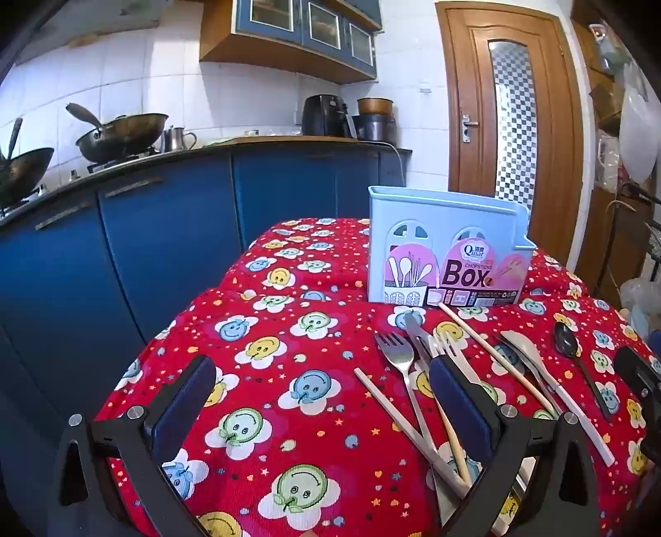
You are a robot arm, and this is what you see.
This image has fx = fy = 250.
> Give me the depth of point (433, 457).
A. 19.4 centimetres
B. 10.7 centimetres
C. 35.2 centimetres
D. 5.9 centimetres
B.
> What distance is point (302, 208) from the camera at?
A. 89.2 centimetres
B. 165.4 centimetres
A.
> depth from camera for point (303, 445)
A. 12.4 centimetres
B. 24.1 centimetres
A.
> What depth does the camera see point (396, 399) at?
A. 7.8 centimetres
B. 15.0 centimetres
B.
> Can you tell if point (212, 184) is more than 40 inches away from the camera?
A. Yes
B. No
B.
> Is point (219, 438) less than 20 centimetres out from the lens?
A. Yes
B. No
A.
